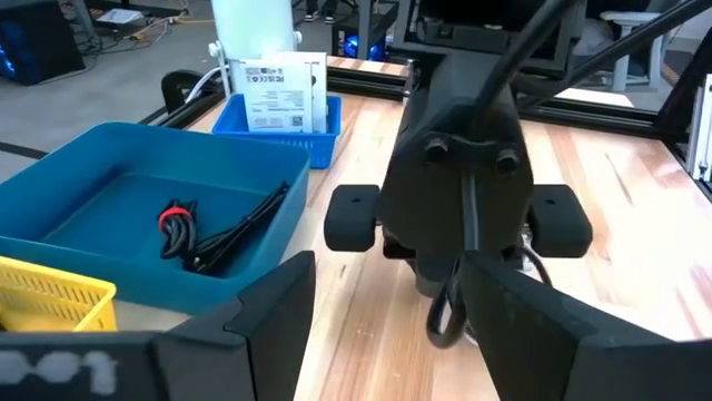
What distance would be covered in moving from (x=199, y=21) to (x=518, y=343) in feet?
17.03

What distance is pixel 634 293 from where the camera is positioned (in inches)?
13.21

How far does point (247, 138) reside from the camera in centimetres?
39.1

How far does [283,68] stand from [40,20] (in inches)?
133.63

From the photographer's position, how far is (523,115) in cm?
61.4

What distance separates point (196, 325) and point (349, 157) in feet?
1.46

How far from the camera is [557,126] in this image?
603 mm

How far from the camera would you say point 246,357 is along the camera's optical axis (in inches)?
2.18

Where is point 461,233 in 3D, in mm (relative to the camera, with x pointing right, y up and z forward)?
(45, -13, 157)

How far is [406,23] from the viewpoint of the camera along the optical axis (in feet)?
0.57

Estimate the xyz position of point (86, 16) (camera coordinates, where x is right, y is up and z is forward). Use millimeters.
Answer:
(-2462, 1699, 3222)

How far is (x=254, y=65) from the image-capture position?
0.43 metres

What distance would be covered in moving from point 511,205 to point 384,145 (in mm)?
396

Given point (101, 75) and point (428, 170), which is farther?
point (101, 75)

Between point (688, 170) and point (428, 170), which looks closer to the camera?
point (428, 170)

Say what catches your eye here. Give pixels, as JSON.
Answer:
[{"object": "red tie", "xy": [174, 212]}]

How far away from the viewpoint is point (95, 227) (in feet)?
1.21

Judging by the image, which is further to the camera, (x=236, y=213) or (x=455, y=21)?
(x=236, y=213)
